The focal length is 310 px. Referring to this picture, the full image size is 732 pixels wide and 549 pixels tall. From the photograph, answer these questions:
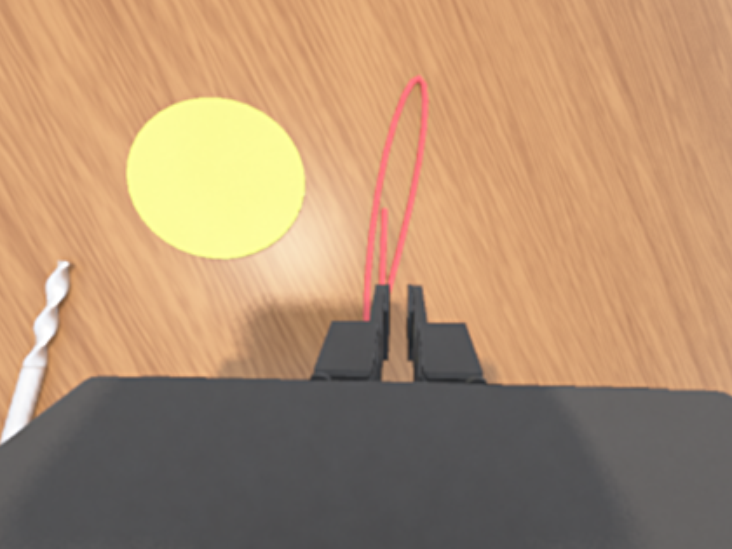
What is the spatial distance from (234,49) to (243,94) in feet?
0.085

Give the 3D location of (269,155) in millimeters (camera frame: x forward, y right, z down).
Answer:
(182, -53, -67)

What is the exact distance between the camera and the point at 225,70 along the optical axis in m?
0.183

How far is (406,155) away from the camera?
0.200 m

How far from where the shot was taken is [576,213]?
221 millimetres

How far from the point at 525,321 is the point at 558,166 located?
0.381 feet

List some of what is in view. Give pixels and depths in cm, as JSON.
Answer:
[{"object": "coaster", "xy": [215, 178], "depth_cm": 17.7}]

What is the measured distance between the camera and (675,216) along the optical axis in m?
0.238

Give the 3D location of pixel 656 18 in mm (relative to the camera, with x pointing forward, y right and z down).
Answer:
(237, 239, -210)

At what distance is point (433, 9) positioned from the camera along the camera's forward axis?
20.4cm

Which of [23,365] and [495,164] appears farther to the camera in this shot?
[495,164]

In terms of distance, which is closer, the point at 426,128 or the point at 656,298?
the point at 426,128

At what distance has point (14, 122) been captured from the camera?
0.167m

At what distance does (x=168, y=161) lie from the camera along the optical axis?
0.174m

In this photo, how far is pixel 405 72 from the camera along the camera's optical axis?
0.658 ft

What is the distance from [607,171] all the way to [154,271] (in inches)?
12.23

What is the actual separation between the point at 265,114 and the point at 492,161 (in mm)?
148
